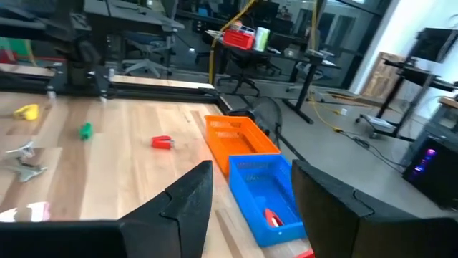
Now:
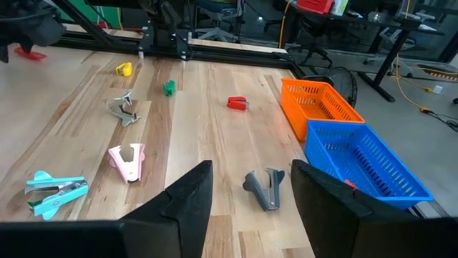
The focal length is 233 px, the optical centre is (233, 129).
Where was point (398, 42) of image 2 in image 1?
[310, 74]
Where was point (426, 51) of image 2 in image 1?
[331, 81]
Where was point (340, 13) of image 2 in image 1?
[261, 49]
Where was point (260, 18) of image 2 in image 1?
[192, 50]
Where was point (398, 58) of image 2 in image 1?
[312, 86]
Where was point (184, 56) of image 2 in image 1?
[105, 95]
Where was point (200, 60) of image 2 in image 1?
[123, 98]
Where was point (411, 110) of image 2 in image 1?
[326, 130]
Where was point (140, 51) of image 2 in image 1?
[50, 91]
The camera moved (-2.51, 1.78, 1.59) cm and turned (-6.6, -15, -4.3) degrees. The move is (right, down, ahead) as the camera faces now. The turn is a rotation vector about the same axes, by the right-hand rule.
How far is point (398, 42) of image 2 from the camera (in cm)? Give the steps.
Same point in image 1: (310, 74)
Lens distortion: small
With the camera's turn undone = (310, 74) rotated by (6.6, 15, 4.3) degrees = (397, 44)
Shift in y = 44 - 42 = 2 px, too small to triangulate
Depth by eye ≈ 260.0 cm
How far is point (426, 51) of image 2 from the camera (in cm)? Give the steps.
Same point in image 1: (331, 81)
Lens distortion: small
With the camera's turn undone = (331, 81) rotated by (6.6, 15, 4.3) degrees = (424, 53)
Shift in x = 424 - 426 = -2 px, too small to triangulate
Depth by eye ≈ 419.8 cm
